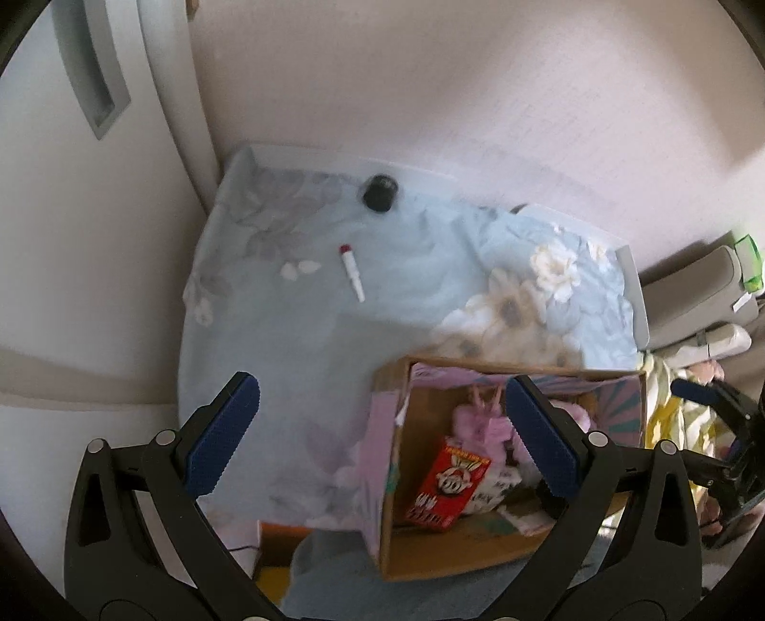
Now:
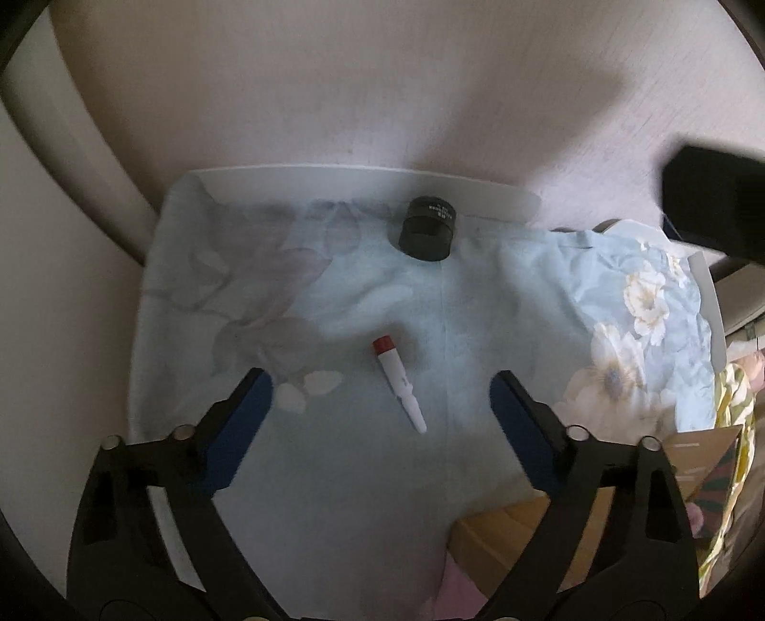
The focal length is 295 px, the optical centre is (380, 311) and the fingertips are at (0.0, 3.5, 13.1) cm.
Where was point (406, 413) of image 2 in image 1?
[353, 288]
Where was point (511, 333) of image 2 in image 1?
[428, 260]
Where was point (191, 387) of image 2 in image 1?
[229, 262]
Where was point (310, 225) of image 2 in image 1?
[312, 185]
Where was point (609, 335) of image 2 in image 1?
[508, 278]
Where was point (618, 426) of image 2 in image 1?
[515, 345]
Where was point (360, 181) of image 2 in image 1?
[344, 163]
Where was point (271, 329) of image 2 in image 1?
[284, 236]
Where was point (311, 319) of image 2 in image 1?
[307, 233]
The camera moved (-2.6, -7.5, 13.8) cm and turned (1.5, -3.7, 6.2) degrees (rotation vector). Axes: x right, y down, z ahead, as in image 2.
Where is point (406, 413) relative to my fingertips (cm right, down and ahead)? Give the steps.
Match in image 1: (353, 288)
Lens distortion: small
With the camera's turn undone = (353, 288) rotated by (-1.5, 3.7, -6.2) degrees = (370, 298)
Shift in y = 298 - 413 = -115 px
Pixels from centre = 298 - 311 = -13 px
Depth = (focal length * move down - pixels from centre * move ahead) / shift = (295 * (-7.5) - (-13) * 13.8) / (-115) = (-2212.5 - (-179.4)) / (-115) = -2033.1 / (-115) = 17.7 cm
Right of the camera ~ 1.6 cm
Down from the camera ~ 6.4 cm
From the fingertips = (right, down, depth) - fingertips = (1.6, 6.4, 17.7) - (0.0, 3.5, 13.1) = (1.6, 2.9, 4.6) cm
Between the fingers? no
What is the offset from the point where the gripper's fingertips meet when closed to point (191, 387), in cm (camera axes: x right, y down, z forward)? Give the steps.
Match in image 1: (229, 262)
Lens distortion: too large to triangulate
Depth by eye ~ 15.4 cm
Right of the camera ~ -12.0 cm
Down from the camera ~ 4.8 cm
From the fingertips = (right, down, depth) - fingertips = (-12.0, 4.8, 15.4) - (0.0, 3.5, 13.1) = (-12.0, 1.3, 2.3) cm
Between the fingers? no
